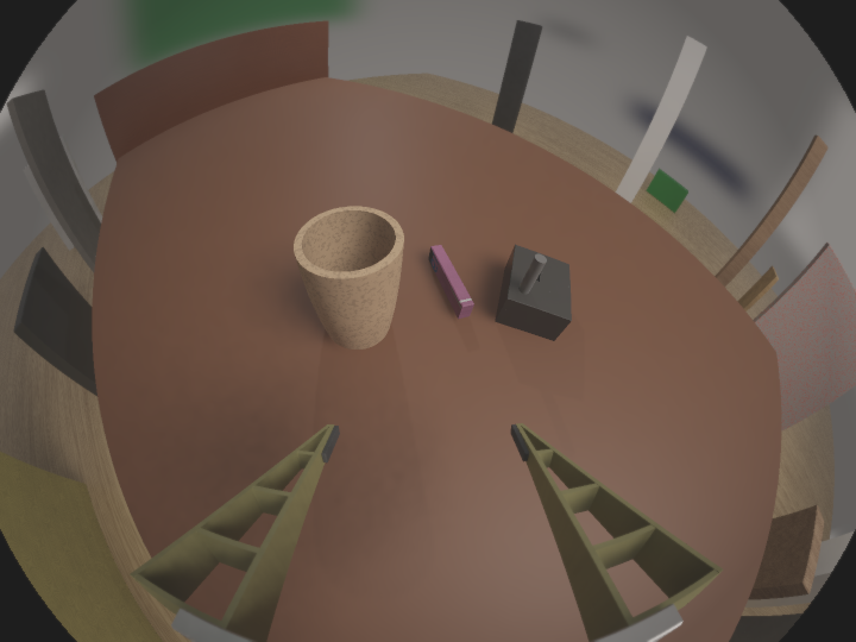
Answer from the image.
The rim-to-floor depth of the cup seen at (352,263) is 8.5 cm.
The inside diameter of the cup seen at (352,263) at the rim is 5.5 cm.
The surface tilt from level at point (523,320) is 90°.
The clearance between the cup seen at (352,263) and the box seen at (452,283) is 5.0 cm.
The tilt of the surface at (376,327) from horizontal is 84°.
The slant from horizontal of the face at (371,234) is 89°.
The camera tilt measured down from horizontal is 55°.
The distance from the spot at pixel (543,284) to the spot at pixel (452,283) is 7.8 cm.
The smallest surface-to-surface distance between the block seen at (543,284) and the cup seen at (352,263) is 8.4 cm.
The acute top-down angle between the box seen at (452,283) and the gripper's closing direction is 70°.
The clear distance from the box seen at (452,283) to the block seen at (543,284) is 2.3 cm.
